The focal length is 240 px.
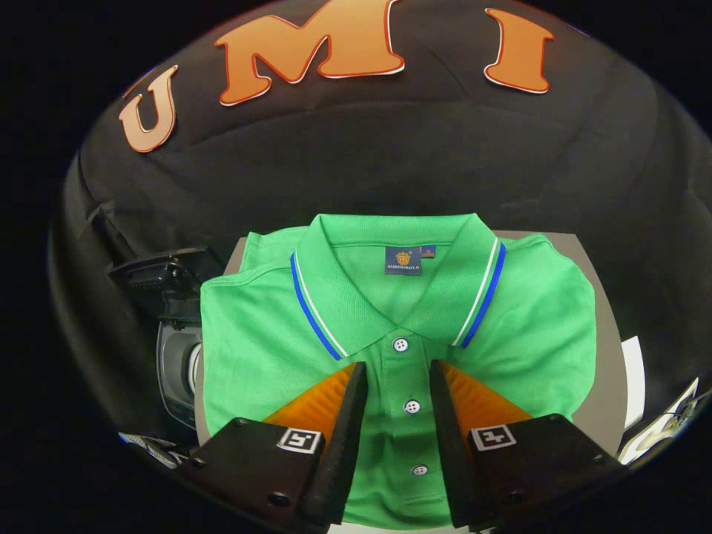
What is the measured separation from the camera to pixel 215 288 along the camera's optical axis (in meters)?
0.186

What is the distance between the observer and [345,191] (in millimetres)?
580

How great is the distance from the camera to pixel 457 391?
3.54 inches

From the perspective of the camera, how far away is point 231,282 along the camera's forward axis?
19.2cm

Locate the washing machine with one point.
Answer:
(179, 371)

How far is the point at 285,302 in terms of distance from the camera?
175 millimetres

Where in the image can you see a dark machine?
(172, 326)

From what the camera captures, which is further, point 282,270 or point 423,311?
point 282,270

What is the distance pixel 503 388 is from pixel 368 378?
0.081 m

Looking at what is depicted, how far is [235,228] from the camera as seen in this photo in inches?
27.55

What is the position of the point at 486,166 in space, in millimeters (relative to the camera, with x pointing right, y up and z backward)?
(303, 285, -465)

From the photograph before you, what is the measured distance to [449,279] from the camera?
145 mm

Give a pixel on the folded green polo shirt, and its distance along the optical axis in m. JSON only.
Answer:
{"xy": [251, 341], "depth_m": 0.153}

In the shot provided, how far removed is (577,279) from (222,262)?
1.018 meters

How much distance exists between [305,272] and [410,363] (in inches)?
3.88

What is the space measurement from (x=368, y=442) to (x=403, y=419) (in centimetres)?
2.8

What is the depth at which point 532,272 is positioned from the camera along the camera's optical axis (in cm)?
13.7

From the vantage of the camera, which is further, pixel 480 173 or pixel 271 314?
pixel 480 173

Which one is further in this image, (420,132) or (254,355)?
(420,132)

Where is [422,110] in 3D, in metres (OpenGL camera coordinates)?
(0.116, 0.371, -0.372)
